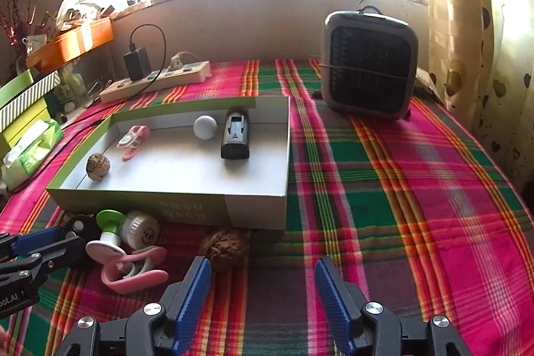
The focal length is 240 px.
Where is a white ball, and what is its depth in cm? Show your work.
Pixel: (205, 127)
Edges: (199, 138), (210, 116)
Span in pixels = sqrt((210 - 199)^2 + (138 - 116)^2) = 25 px
Physical span: about 2.6 cm
Depth = focal length * physical span / span in pixels = 240 * 2.6 / 25 = 25.0 cm
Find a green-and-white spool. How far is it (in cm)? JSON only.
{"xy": [110, 224], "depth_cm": 14.9}
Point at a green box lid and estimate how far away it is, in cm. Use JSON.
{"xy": [169, 209], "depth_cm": 16.2}
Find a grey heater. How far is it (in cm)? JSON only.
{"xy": [369, 61], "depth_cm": 21.0}
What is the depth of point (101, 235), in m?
0.144
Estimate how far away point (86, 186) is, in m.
0.216
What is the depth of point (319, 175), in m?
0.201
